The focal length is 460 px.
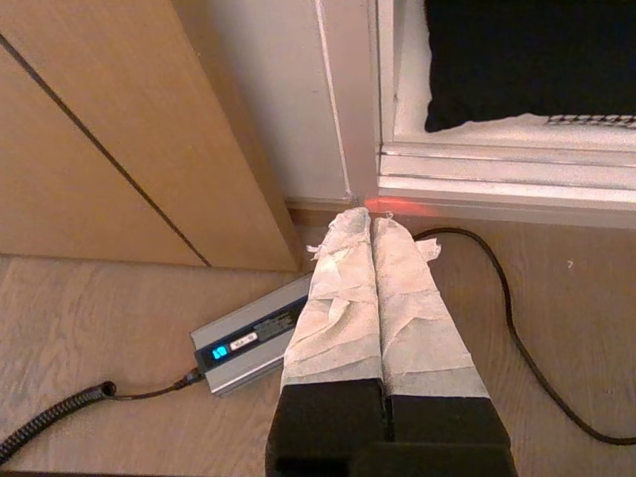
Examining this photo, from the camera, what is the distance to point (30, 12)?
0.357 meters

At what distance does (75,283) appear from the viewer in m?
0.848

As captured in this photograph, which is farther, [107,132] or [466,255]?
[466,255]

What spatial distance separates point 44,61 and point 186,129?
0.130 m

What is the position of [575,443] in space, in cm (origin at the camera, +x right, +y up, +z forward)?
(35.7, -28.4, 62.6)

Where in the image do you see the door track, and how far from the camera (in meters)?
(406, 206), 0.796 meters

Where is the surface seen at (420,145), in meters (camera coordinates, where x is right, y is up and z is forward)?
(0.177, 0.160, 0.796)

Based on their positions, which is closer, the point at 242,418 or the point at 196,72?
the point at 196,72

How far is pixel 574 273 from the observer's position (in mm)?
732

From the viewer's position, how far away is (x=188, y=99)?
420 millimetres

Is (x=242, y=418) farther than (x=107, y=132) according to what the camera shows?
Yes

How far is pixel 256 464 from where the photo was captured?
67.0 centimetres

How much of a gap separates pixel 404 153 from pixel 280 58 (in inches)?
13.32

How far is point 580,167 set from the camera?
74.0 cm

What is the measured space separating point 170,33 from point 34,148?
27.2 cm

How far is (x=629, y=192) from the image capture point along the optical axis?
71.0cm

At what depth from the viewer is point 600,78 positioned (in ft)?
2.256

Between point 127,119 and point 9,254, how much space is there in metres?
0.614
